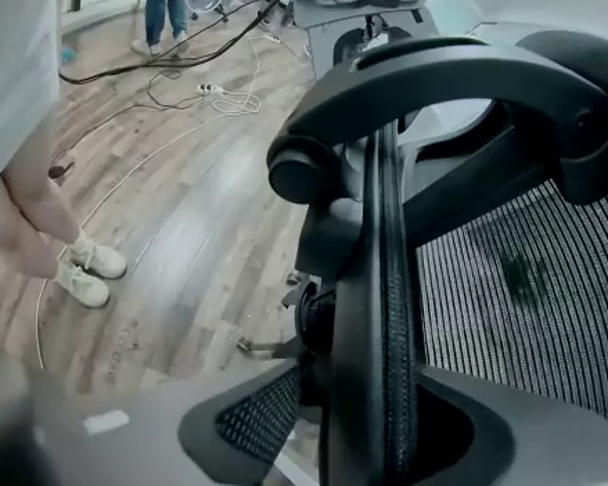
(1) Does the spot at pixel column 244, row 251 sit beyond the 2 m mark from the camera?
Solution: No.
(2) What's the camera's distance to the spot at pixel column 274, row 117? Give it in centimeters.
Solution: 168.1 cm.
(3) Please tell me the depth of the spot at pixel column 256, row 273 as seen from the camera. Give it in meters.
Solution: 1.107 m.
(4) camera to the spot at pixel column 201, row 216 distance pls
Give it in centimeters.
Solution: 108.8 cm.
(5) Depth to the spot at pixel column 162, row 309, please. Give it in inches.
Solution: 32.9 in.
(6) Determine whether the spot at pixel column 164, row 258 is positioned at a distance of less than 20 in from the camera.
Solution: No.
